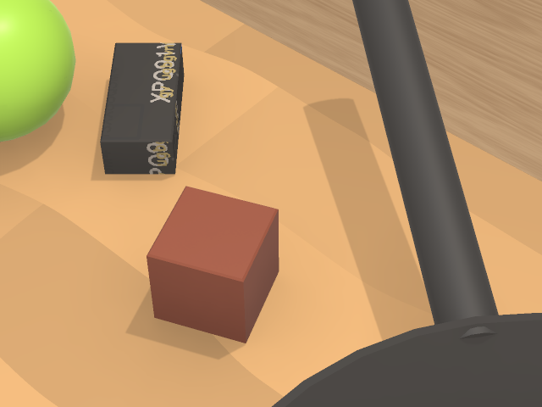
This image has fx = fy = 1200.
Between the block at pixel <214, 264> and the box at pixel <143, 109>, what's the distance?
10.6 cm
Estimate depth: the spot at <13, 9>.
48.3 cm
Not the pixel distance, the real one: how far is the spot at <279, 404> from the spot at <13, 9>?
20.7 cm
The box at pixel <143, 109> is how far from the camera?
50.4 cm
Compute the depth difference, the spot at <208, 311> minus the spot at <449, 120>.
-131.6 cm
